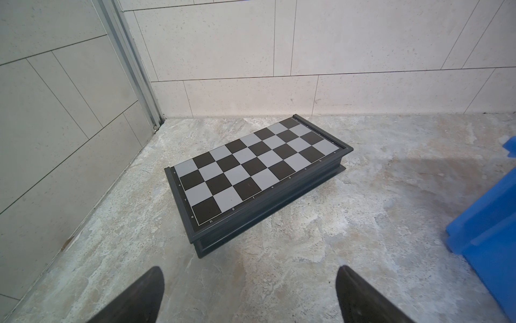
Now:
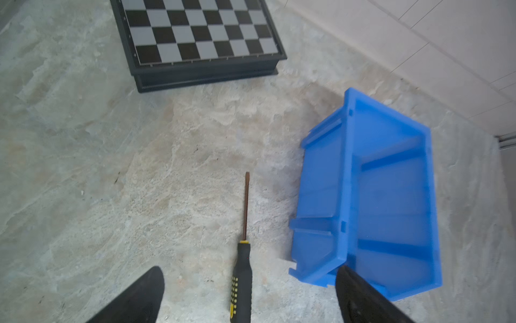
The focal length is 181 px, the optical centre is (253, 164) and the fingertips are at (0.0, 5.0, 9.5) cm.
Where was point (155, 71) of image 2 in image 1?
[216, 226]
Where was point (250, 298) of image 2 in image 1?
out of view
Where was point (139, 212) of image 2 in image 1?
out of view
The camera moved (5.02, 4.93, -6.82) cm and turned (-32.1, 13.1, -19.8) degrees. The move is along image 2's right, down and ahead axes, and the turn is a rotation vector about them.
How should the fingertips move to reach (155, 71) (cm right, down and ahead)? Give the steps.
In image 1: (216, 226)
Lens distortion: small, but non-square pixels can throw off triangulation
Estimated depth ~ 24.6 cm
Right of the camera ~ -13.4 cm
Down from the camera ~ -11.9 cm
From the fingertips = (right, down, depth) - fingertips = (-13.4, -11.9, 24.6) - (0.0, 5.0, 9.5) = (-13.4, -16.9, 15.1) cm
Between the fingers? no
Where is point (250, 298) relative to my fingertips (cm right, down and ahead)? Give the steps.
In image 1: out of view, so can't triangulate
Estimated depth ~ 23.4 cm
Right of the camera ~ -0.4 cm
Down from the camera ~ 16.2 cm
From the fingertips = (right, down, depth) - fingertips = (-0.4, 16.2, 23.4) - (0.0, 5.0, 9.5) = (-0.4, 11.2, 13.9) cm
Between the fingers? no
